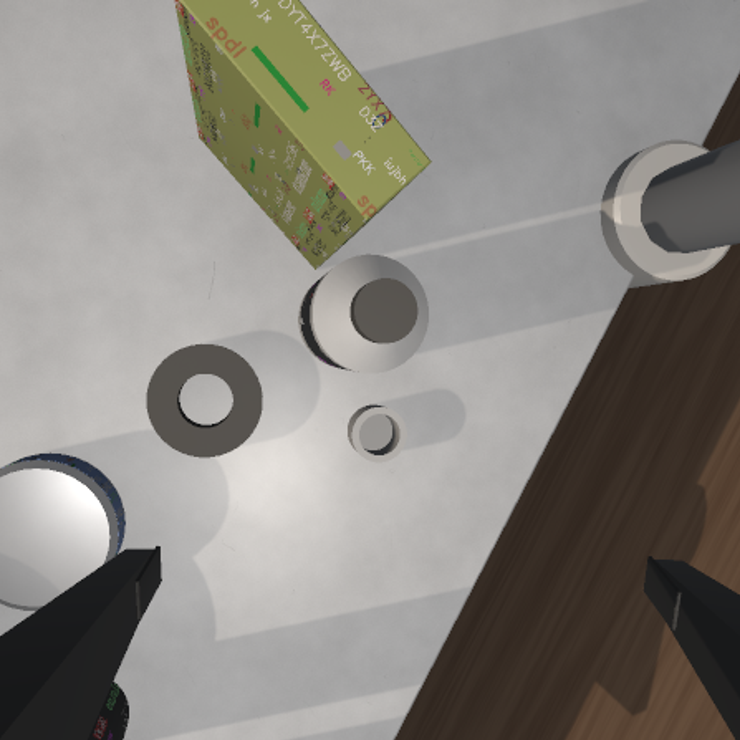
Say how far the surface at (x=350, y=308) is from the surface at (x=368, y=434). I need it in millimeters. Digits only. 133
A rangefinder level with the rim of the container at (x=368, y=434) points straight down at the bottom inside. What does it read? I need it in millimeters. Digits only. 20
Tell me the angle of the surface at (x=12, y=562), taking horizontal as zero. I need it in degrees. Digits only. 0
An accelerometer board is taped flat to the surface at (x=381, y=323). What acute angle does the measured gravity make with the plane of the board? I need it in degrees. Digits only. 90
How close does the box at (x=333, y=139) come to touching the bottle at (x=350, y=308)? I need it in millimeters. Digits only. 6
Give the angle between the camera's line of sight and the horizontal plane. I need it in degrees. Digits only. 79
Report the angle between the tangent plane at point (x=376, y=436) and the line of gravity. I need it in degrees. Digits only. 90
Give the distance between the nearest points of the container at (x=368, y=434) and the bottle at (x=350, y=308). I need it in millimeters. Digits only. 24
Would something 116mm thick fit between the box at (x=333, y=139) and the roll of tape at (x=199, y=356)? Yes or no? No.
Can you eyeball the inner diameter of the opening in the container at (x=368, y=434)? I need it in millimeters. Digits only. 25
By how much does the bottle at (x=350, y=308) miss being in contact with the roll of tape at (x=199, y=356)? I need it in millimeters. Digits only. 35
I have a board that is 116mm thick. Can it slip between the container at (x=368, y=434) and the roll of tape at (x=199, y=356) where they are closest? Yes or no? No.
